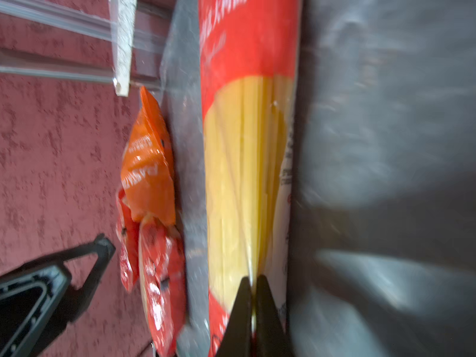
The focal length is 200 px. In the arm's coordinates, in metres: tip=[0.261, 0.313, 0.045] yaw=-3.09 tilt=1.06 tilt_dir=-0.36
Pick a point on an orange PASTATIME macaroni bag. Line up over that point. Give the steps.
Orange PASTATIME macaroni bag: pixel (148, 170)
Where the gripper would land: (276, 276)
Offset right in the image: about -0.244 m
Offset up in the image: about 0.035 m
Image right, in the arm's axes = (cos(yaw), sin(yaw)) = (cos(-3.09), sin(-3.09)) = (-0.999, -0.052)
Image up, in the arm's axes = (-sin(yaw), cos(yaw)) = (0.052, -0.999)
Move = offset right * image right + offset up * image up = -0.244 * (-0.999, -0.052) + 0.035 * (0.052, -0.999) = (0.246, -0.022) m
Goal = tip + move = (0.261, 0.313) + (0.246, -0.022) = (0.507, 0.291) m
Length of the move = sqrt(0.246^2 + (-0.022)^2) = 0.247 m
Lined up to begin with (within 0.02 m)? 0.247 >= 0.02, so no
